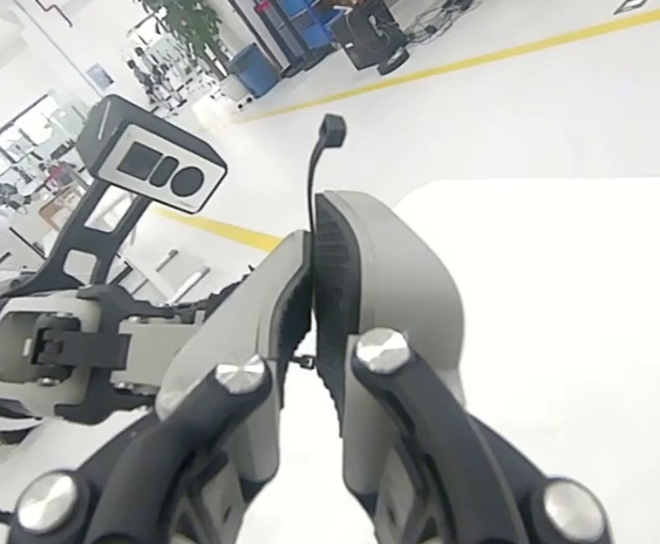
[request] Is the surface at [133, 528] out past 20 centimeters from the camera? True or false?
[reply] false
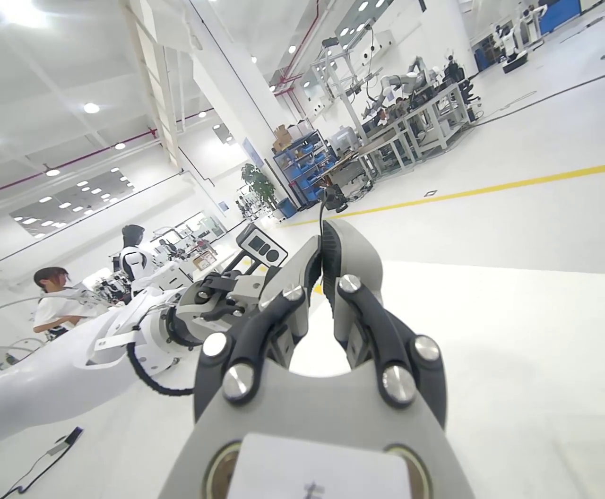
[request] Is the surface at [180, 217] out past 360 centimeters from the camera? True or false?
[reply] true
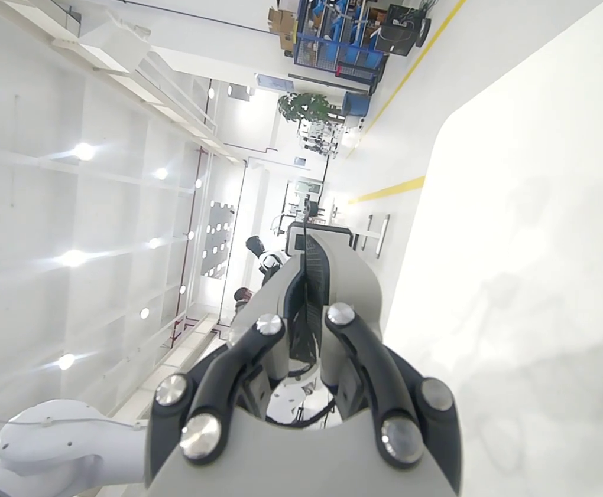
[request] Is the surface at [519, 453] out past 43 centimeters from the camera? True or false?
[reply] false
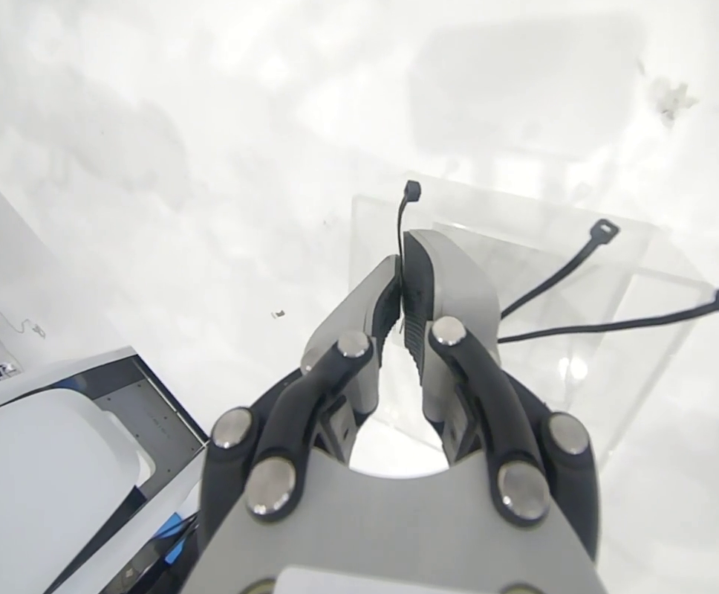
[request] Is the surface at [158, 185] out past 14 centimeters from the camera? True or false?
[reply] true
